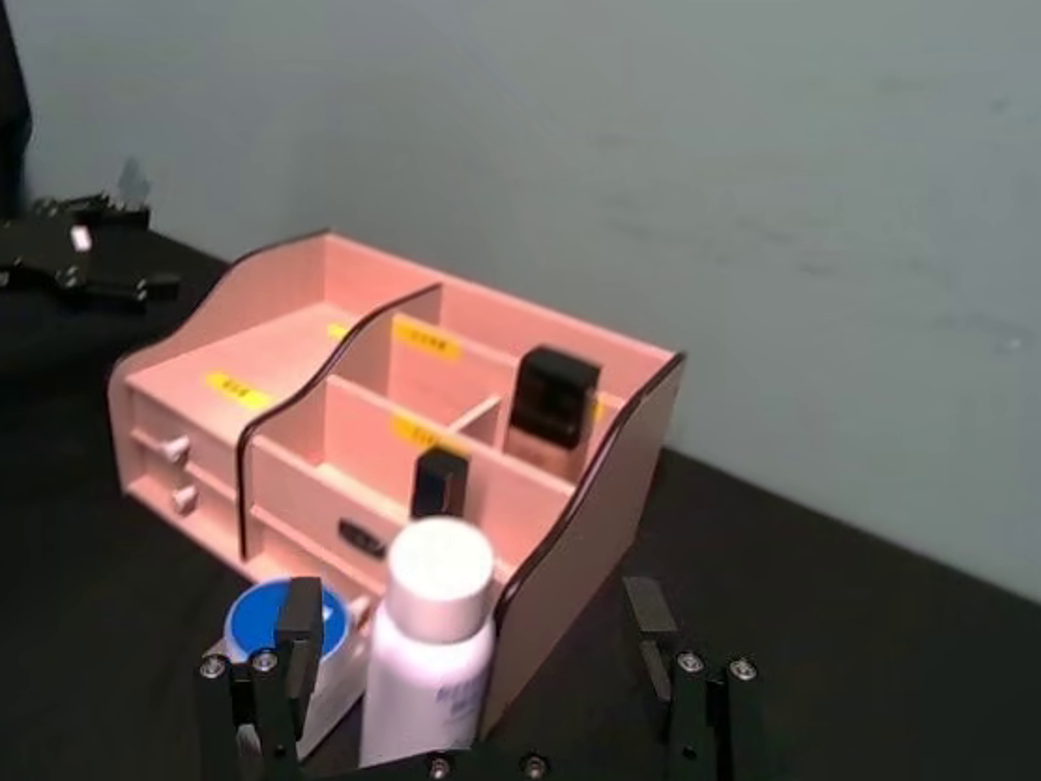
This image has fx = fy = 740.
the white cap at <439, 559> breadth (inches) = 1.3
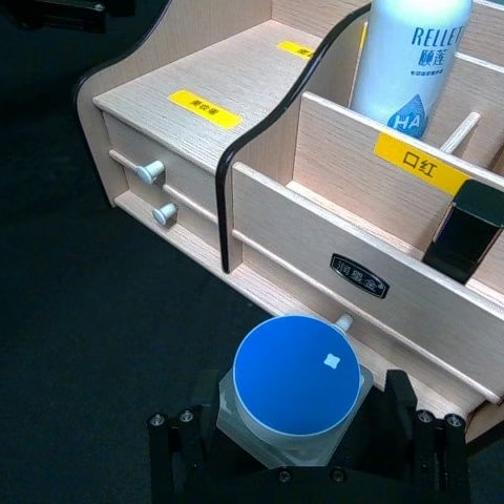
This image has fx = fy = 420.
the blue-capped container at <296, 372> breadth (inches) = 2.1
